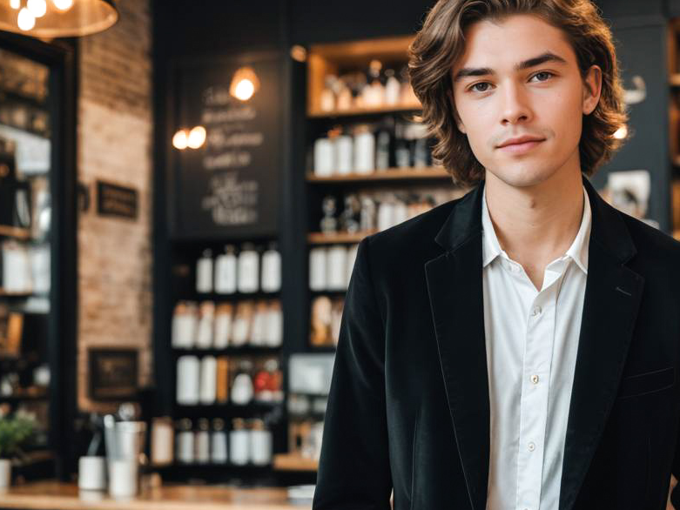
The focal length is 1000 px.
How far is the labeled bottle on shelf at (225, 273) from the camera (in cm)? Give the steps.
Edge pixels: (225, 247), (225, 294)
True size ≈ 28.0 cm
Size in the image = 294 − 247 = 47 px
Distance from the camera = focal length × true size ÷ size in the image = 1000 × 28.0 ÷ 47 = 595.7 cm
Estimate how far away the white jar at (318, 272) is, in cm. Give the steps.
Edge pixels: (317, 247), (317, 291)
True size ≈ 25.5 cm
Size in the image = 291 − 247 = 44 px
Distance from the camera = focal length × true size ÷ size in the image = 1000 × 25.5 ÷ 44 = 579.5 cm
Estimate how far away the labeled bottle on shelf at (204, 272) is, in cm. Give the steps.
Edge pixels: (204, 250), (204, 294)
True size ≈ 26.4 cm
Size in the image = 294 − 250 = 44 px
Distance from the camera = focal length × true size ÷ size in the image = 1000 × 26.4 ÷ 44 = 600.0 cm
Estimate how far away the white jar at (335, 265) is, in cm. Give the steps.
Edge pixels: (337, 245), (337, 290)
True size ≈ 25.9 cm
Size in the image = 290 − 245 = 45 px
Distance from the camera = focal length × true size ÷ size in the image = 1000 × 25.9 ÷ 45 = 575.6 cm
